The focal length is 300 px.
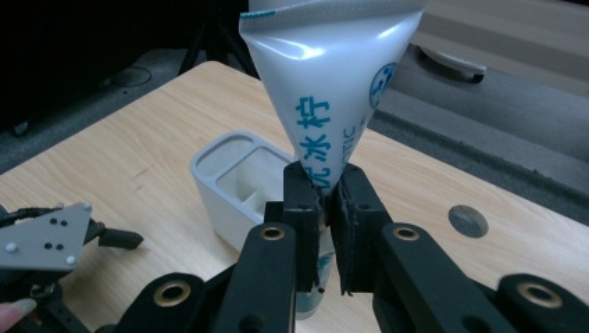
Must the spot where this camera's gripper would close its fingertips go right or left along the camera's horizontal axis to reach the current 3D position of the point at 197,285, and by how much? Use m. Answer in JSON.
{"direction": "left", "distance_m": 0.028}

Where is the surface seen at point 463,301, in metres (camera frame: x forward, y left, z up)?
(0.051, -0.029, -0.023)

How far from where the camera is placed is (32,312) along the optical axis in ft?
0.785

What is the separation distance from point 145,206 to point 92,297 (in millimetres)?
116

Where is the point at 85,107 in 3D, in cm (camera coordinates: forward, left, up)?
(145.5, 101.3, 28.5)

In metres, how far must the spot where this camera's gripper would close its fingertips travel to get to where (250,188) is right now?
0.258

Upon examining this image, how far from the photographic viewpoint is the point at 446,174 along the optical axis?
17.40 inches

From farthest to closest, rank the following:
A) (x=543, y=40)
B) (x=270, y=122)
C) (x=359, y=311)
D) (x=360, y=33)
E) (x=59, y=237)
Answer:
(x=543, y=40) → (x=270, y=122) → (x=359, y=311) → (x=59, y=237) → (x=360, y=33)

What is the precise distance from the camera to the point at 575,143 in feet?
4.543

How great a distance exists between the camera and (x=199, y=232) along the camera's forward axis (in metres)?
0.364

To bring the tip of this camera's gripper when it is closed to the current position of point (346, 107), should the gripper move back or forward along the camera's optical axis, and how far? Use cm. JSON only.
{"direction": "back", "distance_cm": 3.9}

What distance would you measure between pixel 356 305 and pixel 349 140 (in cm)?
28.4

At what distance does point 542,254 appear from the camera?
36.2 centimetres

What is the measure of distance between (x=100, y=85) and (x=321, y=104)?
178.5cm

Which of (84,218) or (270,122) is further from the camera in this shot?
(270,122)

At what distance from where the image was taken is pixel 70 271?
0.752 feet

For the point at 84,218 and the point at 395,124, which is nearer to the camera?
the point at 84,218

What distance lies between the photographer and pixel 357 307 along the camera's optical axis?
313 millimetres

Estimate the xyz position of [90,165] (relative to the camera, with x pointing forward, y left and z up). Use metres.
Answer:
(0.428, 0.289, 0.001)

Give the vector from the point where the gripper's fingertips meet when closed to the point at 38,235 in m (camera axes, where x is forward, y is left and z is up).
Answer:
(0.113, 0.201, -0.045)

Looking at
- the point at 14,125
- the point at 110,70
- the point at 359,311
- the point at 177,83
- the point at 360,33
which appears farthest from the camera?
the point at 110,70

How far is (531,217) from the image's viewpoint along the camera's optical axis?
1.303 ft

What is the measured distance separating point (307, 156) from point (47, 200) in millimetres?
445

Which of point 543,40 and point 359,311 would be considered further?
point 543,40

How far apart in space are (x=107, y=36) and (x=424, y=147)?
154.5 cm

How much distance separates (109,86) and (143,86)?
17.5cm

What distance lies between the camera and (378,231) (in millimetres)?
78
